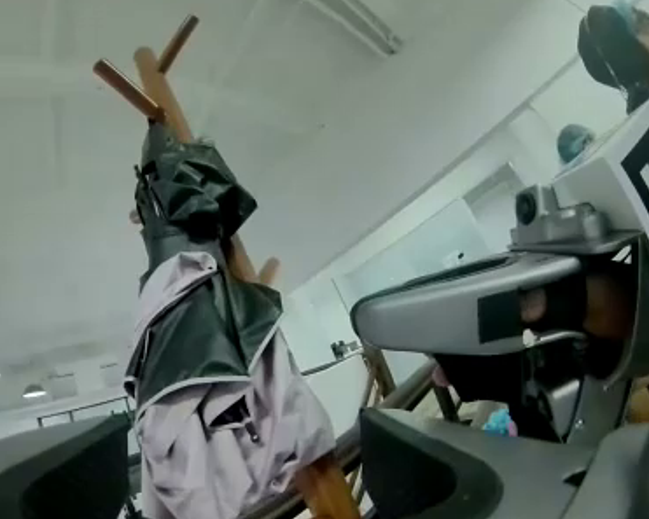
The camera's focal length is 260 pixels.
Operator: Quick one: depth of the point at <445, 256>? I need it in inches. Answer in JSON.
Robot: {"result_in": 180}
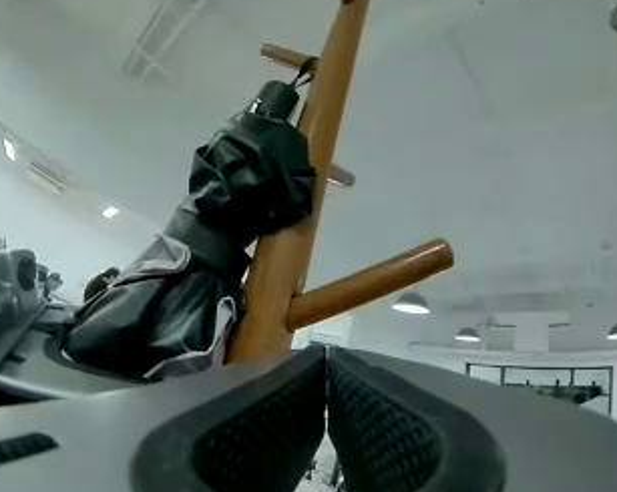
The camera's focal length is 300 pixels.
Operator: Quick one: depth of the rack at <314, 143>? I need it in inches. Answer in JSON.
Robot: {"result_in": 8}
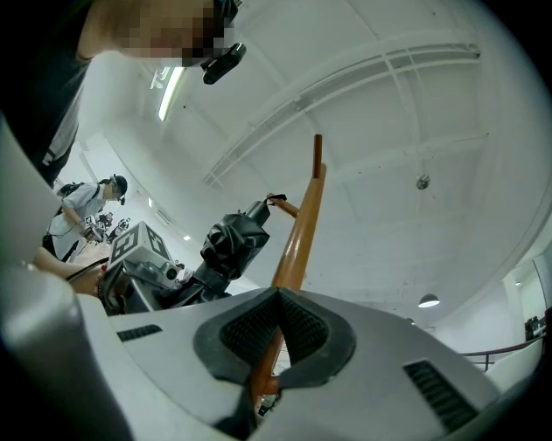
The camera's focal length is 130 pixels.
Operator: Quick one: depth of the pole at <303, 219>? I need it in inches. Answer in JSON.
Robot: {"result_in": 7}
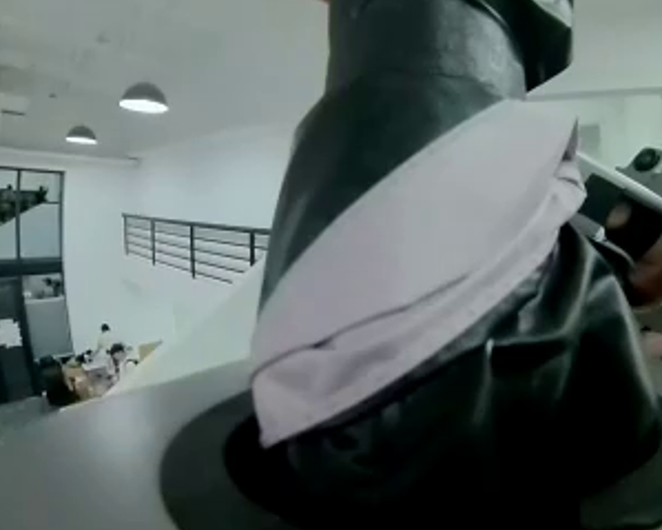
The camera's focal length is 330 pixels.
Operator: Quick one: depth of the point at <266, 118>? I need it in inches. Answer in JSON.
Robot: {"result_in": 159}
